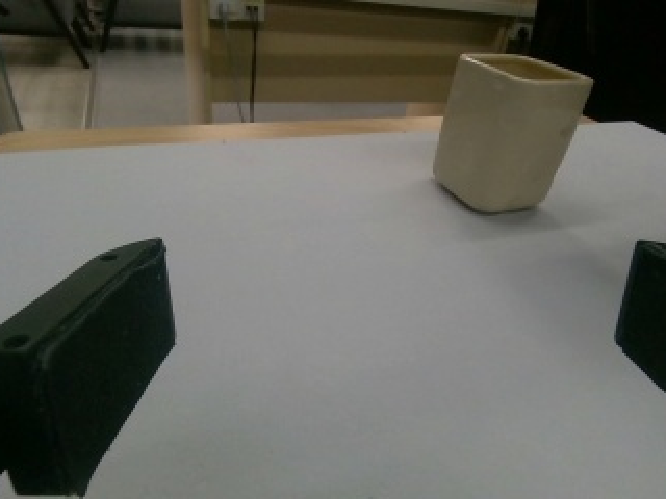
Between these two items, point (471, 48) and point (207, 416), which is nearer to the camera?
point (207, 416)

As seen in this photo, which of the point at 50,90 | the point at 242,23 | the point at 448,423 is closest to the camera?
the point at 448,423

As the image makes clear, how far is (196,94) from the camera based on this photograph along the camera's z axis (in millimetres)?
1680

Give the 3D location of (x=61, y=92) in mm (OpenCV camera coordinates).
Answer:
(-1494, -867, 2523)

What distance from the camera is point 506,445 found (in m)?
0.195

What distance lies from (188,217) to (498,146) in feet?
0.751

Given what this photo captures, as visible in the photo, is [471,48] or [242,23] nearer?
[242,23]

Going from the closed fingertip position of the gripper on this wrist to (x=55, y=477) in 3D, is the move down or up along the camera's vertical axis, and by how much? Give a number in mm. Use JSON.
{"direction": "down", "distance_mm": 29}

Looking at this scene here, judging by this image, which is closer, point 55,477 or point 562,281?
point 55,477

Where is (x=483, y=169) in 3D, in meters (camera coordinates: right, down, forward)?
(0.116, -0.061, 0.342)

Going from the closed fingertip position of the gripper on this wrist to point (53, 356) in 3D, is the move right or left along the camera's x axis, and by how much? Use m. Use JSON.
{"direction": "left", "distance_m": 0.051}

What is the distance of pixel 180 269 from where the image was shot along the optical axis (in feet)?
0.897

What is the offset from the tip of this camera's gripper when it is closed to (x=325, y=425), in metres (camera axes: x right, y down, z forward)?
(-0.017, 0.075, 0.085)

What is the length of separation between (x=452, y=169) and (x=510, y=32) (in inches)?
66.04

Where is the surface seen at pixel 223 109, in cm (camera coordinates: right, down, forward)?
(-41.4, -53.4, 173.0)

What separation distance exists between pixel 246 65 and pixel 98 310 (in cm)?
162.3

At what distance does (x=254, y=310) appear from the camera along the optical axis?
0.250m

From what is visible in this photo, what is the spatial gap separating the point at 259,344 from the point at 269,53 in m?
1.508

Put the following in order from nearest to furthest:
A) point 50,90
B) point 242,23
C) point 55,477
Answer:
point 55,477 → point 242,23 → point 50,90

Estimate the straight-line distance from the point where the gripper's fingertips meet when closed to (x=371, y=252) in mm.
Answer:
196

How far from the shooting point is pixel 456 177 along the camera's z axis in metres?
0.367

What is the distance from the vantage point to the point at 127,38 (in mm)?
3639

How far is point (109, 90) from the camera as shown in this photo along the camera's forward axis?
2.625 meters

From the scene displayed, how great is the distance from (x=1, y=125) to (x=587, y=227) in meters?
1.686

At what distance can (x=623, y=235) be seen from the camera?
36.3 cm

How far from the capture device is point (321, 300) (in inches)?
10.34

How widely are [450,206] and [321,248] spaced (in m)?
0.129
